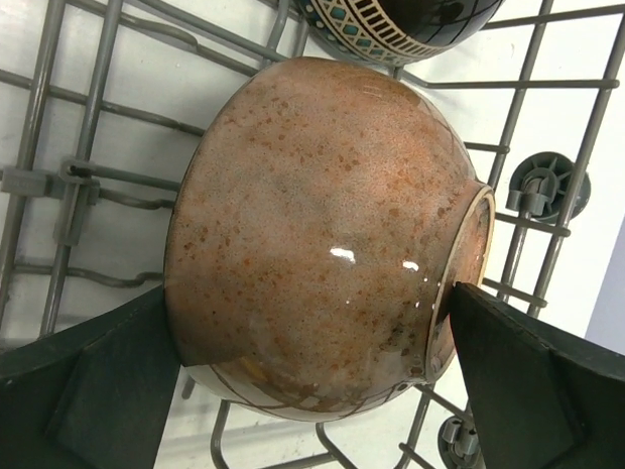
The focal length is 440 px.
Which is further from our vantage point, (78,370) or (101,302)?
(101,302)

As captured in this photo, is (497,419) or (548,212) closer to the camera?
(497,419)

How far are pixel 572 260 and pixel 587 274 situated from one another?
1.83 inches

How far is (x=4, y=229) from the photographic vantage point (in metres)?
0.139

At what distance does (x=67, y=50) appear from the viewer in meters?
0.137

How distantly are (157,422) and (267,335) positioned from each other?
4.2 cm

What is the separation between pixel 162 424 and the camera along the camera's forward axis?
12.2 cm

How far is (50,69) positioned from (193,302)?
0.087 m

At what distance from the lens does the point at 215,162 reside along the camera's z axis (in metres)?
0.110

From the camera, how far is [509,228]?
1.028ft

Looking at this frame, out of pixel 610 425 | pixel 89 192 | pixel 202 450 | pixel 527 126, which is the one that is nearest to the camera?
pixel 610 425

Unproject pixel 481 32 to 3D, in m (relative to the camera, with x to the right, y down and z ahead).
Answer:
(0.098, -0.117, 0.248)

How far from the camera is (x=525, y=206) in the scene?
0.180 meters

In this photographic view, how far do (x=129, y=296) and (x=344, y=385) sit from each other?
95mm

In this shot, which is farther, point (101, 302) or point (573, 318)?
point (573, 318)

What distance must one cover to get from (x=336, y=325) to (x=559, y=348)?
48mm

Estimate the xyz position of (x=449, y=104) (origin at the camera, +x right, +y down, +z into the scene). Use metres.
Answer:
(0.078, -0.074, 0.246)

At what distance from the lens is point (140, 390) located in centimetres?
10.7

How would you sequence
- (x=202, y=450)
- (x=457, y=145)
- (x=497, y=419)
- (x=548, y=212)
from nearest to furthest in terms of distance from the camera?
1. (x=497, y=419)
2. (x=457, y=145)
3. (x=548, y=212)
4. (x=202, y=450)

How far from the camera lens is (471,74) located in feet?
0.825

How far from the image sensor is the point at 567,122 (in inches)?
12.90

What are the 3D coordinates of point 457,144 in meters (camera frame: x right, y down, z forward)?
(0.043, -0.027, 0.128)

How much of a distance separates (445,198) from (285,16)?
4.10 inches
